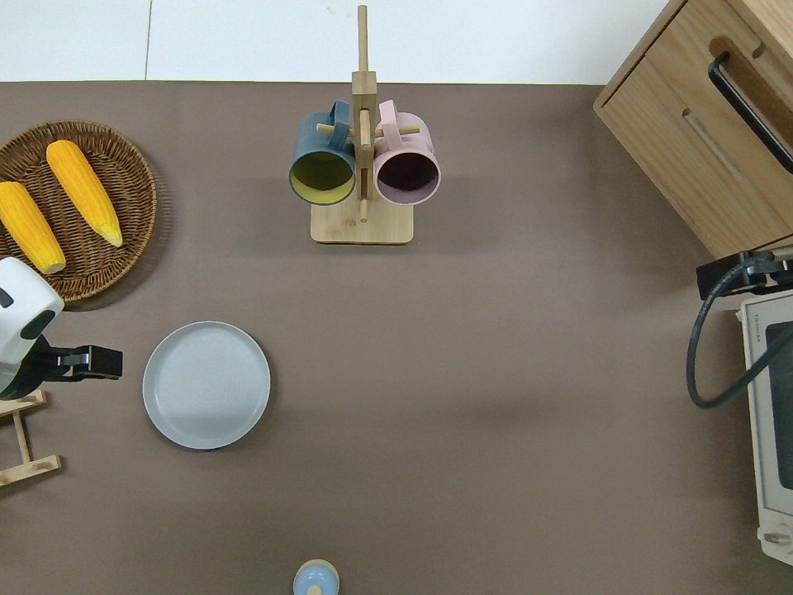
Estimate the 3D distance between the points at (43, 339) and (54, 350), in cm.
1.7
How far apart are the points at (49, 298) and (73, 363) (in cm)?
10.4
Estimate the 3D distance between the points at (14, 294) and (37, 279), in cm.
2.1
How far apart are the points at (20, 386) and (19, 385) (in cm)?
0.3
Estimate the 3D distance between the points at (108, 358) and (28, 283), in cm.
13.3
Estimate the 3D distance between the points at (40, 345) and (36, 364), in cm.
2.0
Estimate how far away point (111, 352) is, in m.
0.605
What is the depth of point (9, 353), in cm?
47.7
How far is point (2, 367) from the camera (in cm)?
47.7
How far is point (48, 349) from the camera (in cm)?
55.3
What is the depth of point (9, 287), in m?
0.487
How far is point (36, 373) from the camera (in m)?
0.536
